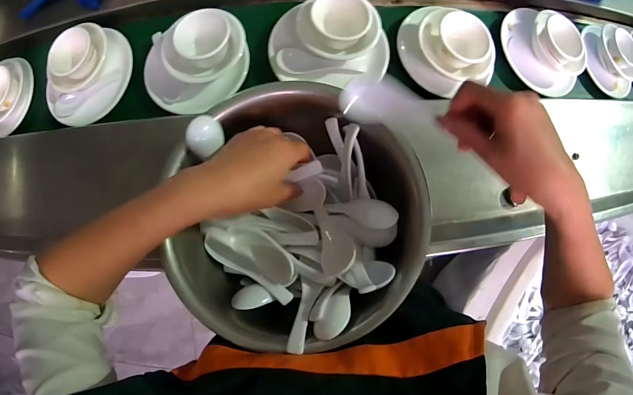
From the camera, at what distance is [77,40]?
1.388 feet

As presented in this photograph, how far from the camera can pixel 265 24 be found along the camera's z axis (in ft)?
1.630

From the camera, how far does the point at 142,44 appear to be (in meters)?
0.474

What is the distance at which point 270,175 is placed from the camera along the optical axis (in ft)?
0.983

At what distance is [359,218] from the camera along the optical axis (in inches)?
13.46

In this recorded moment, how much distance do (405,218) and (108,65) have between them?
1.533ft

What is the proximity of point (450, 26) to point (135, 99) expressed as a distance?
0.447 metres

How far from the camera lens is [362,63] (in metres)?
0.464

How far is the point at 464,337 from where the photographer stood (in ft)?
0.847

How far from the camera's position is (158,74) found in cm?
45.0

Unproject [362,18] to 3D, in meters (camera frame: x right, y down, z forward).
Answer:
(0.063, -0.237, 0.438)

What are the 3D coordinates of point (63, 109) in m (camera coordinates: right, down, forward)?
(-0.387, -0.124, 0.443)

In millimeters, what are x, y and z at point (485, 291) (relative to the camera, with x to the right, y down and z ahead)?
(389, 225, 754)

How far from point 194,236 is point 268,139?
13.9 cm

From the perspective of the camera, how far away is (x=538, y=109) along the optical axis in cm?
21.8
